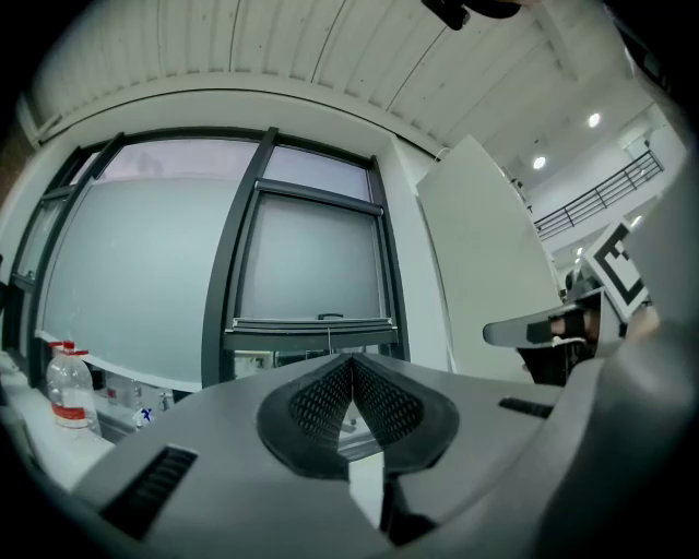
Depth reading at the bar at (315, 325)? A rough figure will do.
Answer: ~28 inches
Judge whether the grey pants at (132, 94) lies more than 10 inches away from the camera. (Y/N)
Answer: I can't spot any grey pants.
